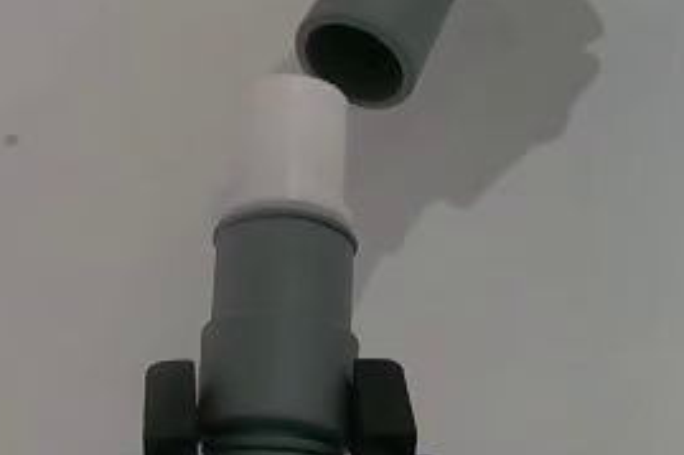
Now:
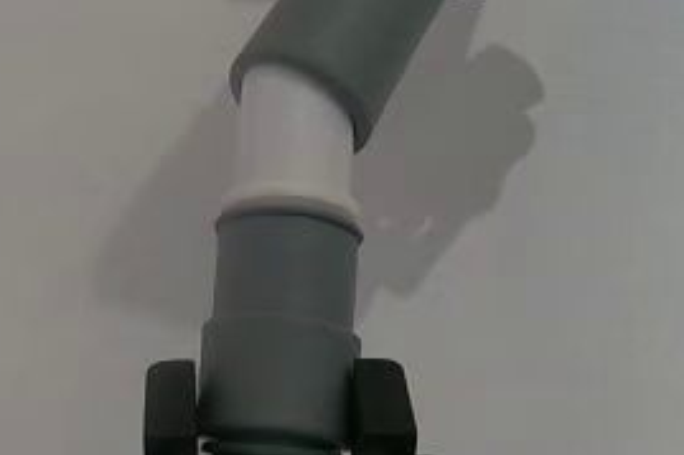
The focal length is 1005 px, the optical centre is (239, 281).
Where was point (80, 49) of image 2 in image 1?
[158, 58]
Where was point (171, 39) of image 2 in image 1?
[245, 48]
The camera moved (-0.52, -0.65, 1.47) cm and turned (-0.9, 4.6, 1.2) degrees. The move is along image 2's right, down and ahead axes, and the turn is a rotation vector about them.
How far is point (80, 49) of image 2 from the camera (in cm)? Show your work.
Same point in image 1: (158, 58)
Lens distortion: small
Without the rotation = (158, 58) rotated by (0.9, -4.6, -1.2) degrees = (71, 42)
Disparity in x = 71 − 80 = -9 px, too small to triangulate
Estimated depth ≈ 36.5 cm
